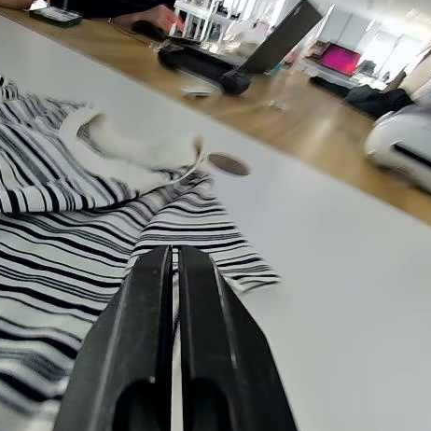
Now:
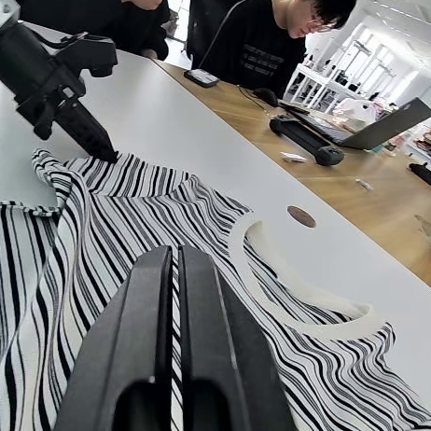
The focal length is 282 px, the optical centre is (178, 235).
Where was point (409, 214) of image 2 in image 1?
[330, 128]
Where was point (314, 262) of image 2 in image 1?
[267, 227]
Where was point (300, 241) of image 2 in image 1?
[239, 200]
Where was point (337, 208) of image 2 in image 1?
[264, 141]
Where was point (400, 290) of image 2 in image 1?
[369, 223]
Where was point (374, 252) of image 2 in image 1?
[323, 183]
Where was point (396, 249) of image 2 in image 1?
[339, 171]
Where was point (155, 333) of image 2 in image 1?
on the gripper
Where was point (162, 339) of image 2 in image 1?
on the gripper
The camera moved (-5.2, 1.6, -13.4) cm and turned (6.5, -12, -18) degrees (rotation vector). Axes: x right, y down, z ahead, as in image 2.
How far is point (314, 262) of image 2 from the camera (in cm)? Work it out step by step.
Match in image 1: (267, 227)
Lens distortion: small
Without the rotation = (267, 227) rotated by (-6.5, 12, 18) degrees = (330, 300)
Parallax in y = 300 - 262 = 38 px
Pixels from centre = 300 - 235 = 65 px
Depth = (focal length · move down - pixels from centre · move ahead) / parallax = (282 · 1.6 - 65 · (-13.4)) / 38 = (451.2 - (-871)) / 38 = 1322.2 / 38 = 34.8 cm
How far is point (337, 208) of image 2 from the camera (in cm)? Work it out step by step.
Match in image 1: (264, 141)
Lens distortion: small
Without the rotation = (264, 141) rotated by (-6.5, 12, 18) degrees = (353, 210)
Parallax in x = 353 - 337 = 16 px
Pixels from centre = 353 - 178 = 175 px
Depth = (focal length · move right - pixels from centre · move ahead) / parallax = (282 · (-5.2) - 175 · (-13.4)) / 16 = (-1466.4 - (-2345)) / 16 = 878.6 / 16 = 54.9 cm
